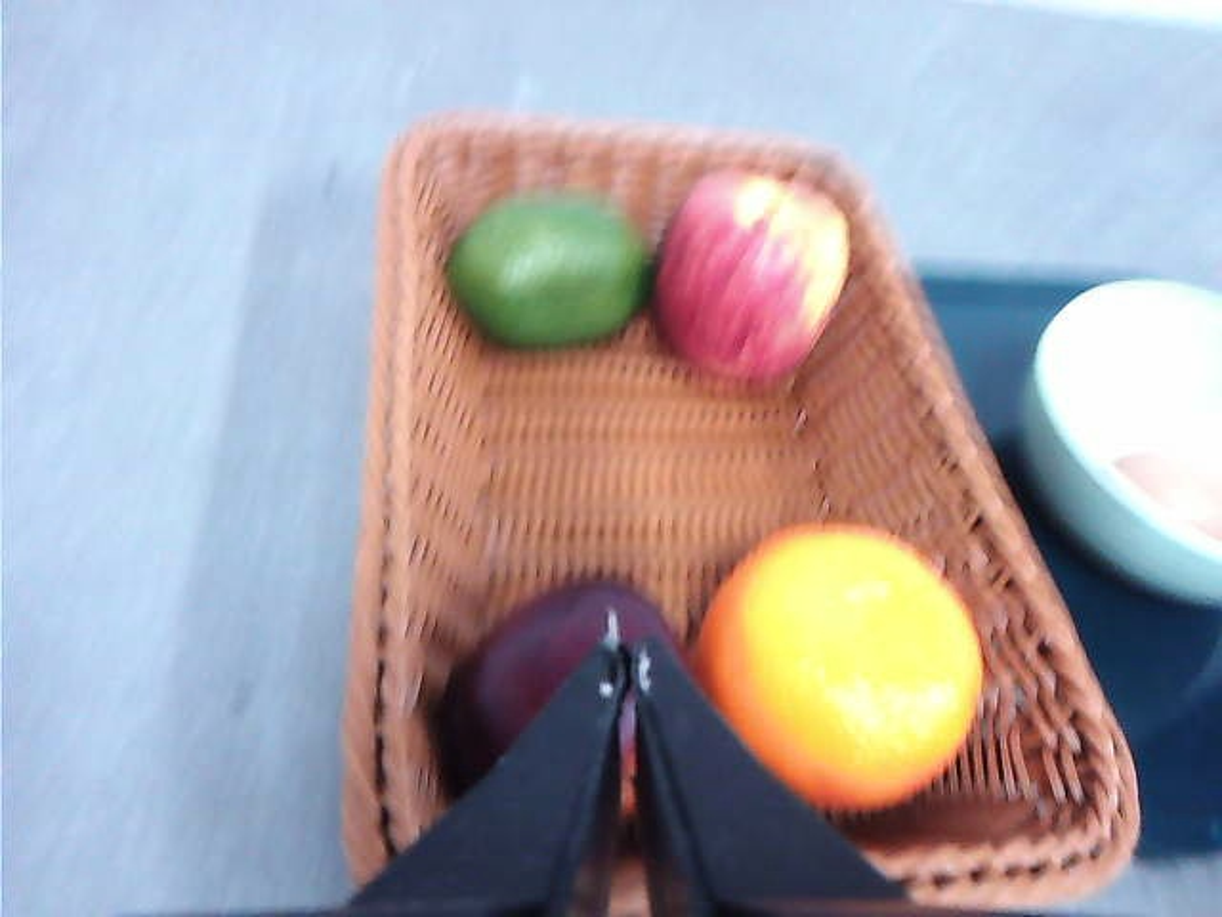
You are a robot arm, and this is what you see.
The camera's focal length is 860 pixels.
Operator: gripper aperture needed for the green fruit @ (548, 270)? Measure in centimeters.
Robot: Roughly 7.8 cm.
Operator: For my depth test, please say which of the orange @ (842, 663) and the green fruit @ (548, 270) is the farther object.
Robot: The green fruit.
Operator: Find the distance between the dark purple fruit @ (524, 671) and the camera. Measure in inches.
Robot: Roughly 8.3 in.
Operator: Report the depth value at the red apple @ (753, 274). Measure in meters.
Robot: Roughly 0.308 m.
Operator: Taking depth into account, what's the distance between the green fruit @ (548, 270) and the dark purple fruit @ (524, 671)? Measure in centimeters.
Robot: Roughly 15.9 cm.
